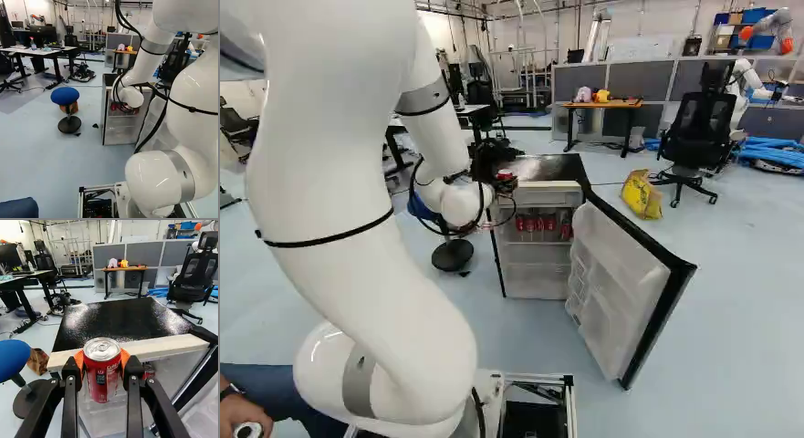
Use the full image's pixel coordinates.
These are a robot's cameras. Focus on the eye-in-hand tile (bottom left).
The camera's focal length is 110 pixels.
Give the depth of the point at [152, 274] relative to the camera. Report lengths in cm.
299.9 cm
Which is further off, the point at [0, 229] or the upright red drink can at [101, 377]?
The point at [0, 229]
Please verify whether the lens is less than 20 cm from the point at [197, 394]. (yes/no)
No
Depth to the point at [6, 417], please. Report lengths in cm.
75.6 cm
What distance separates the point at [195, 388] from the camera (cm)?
36.9 cm
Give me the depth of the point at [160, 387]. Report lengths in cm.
11.7 cm
